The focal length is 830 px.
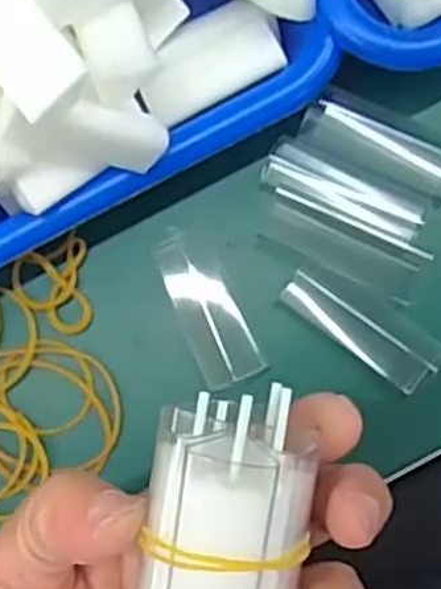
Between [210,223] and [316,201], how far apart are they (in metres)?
0.036

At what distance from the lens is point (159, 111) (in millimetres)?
263

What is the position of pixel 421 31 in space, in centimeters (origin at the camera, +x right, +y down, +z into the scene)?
(6.0, -7.9, 25.6)

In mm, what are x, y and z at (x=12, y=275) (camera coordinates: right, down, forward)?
(-71, -6, 281)

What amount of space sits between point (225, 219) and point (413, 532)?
0.237 metres

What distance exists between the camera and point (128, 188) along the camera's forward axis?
257mm

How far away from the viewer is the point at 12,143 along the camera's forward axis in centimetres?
23.0

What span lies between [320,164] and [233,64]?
44 millimetres

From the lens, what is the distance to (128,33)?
23.2cm

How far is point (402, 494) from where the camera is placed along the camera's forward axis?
447mm

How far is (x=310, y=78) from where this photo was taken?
261 millimetres

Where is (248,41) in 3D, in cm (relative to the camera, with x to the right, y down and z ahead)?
(0.9, -8.0, 26.7)

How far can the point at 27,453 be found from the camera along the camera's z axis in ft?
0.900

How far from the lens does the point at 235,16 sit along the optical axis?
270 mm

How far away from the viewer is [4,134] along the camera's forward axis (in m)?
0.227

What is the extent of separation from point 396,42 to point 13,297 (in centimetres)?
14.7

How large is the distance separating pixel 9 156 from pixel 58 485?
0.094 m

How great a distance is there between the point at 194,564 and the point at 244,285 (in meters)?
0.117
